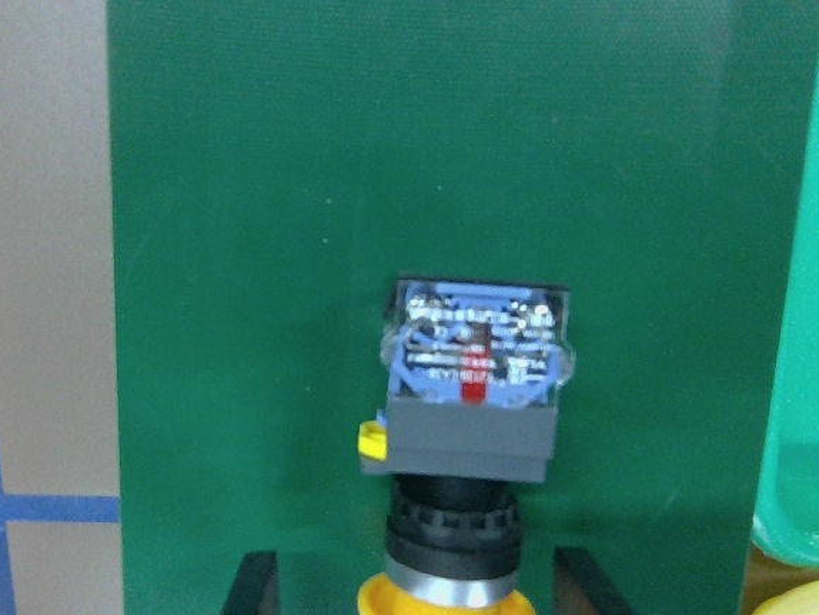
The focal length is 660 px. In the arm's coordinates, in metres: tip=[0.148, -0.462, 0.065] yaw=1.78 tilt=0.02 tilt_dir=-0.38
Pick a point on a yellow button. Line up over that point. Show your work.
Yellow button: at (470, 430)
Going straight down, the gripper lands at: (414, 581)
Gap right in the picture ~ 0.011 m
Gap up in the picture ~ 0.043 m
Picture right, in the arm's axes = (cos(yaw), sin(yaw)) = (cos(1.78), sin(1.78)) = (-0.208, 0.978)
Picture up, in the arm's axes = (-sin(yaw), cos(yaw)) = (-0.978, -0.208)
Move = gap right * picture right + gap up * picture up = 0.011 * (-0.208, 0.978) + 0.043 * (-0.978, -0.208) = (-0.044, 0.002) m
Goal = tip + move = (0.148, -0.462) + (-0.044, 0.002) = (0.104, -0.460) m
Length of the move = sqrt((-0.044)**2 + 0.002**2) = 0.044 m
Lined up to begin with (within 0.02 m)? 0.044 >= 0.02, so no
